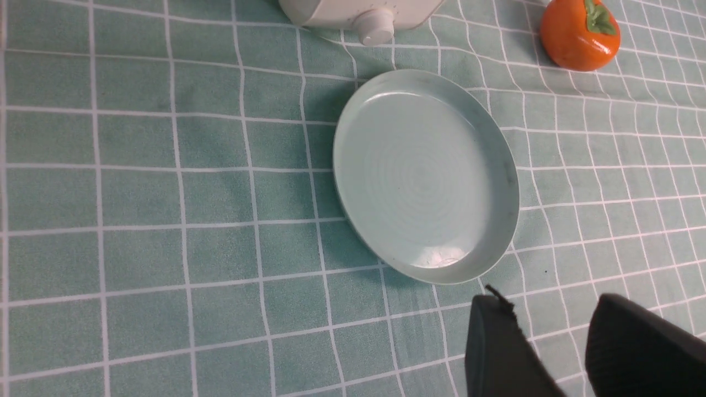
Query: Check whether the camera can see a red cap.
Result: no
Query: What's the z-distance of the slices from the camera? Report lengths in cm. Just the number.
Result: not visible
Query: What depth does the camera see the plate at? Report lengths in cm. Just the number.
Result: 42.9
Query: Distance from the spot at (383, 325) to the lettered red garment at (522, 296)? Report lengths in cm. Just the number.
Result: not found
